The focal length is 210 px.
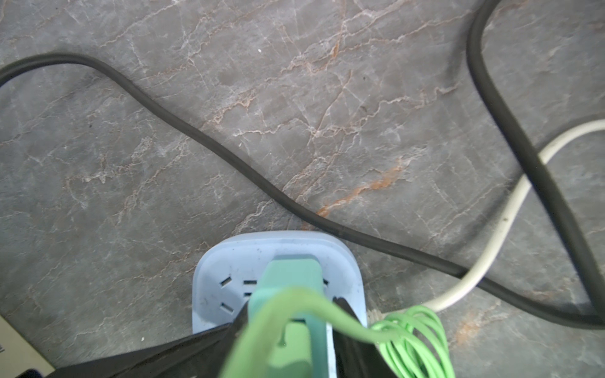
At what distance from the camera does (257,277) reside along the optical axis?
0.12m

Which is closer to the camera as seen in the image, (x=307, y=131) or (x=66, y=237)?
(x=307, y=131)

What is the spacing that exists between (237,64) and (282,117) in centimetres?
5.0

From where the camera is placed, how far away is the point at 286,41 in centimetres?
14.8

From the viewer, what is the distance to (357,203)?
140 millimetres

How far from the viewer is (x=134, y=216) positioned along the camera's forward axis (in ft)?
0.53

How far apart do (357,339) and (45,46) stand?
29.2 cm

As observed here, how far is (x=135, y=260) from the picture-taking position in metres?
0.16

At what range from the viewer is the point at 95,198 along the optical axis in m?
0.17

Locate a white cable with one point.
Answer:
(501, 222)

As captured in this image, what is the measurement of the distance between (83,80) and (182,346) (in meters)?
0.20

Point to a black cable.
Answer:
(229, 157)

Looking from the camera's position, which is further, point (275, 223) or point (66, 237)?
point (66, 237)

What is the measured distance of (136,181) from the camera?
0.528ft

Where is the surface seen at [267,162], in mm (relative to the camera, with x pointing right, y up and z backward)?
(-20, 17, -148)

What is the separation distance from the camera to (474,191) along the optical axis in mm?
131

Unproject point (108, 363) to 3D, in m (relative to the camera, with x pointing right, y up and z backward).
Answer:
(-0.082, -0.071, -0.092)

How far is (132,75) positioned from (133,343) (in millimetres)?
190
